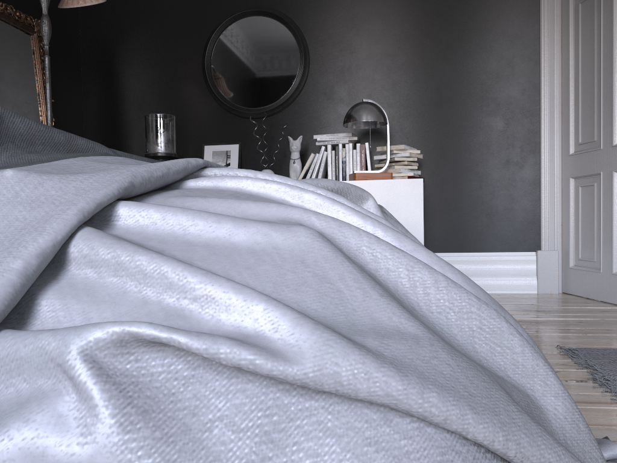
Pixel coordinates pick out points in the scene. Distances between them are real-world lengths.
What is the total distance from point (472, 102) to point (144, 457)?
429 centimetres

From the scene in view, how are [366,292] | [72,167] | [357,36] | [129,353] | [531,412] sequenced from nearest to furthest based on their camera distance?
[129,353], [366,292], [531,412], [72,167], [357,36]

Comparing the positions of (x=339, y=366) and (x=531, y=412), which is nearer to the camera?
(x=339, y=366)

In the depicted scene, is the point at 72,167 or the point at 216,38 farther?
the point at 216,38

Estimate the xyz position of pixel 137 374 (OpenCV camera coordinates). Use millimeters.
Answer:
(-145, 112, 453)

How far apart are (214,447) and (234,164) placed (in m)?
4.18

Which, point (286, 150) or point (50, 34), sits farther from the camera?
point (286, 150)

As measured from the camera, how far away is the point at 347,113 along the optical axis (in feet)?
12.4

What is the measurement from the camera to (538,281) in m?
4.18

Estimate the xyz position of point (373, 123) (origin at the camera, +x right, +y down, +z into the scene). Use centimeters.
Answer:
(48, -89, 398)

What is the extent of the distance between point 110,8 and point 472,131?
3.28 meters

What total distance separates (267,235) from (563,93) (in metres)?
4.18

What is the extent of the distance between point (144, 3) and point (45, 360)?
192 inches

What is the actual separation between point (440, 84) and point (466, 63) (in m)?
0.25

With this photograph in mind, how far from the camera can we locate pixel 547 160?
4.16 m

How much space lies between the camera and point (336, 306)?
0.57 metres

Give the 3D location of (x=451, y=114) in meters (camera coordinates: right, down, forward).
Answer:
(1.15, -1.02, 4.28)

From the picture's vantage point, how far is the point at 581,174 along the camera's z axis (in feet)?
12.8

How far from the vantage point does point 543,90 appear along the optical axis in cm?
414

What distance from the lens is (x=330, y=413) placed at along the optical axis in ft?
1.60

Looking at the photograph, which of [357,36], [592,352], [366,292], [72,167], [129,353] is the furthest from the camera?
[357,36]

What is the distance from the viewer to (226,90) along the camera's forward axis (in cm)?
453

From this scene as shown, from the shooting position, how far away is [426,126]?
431cm
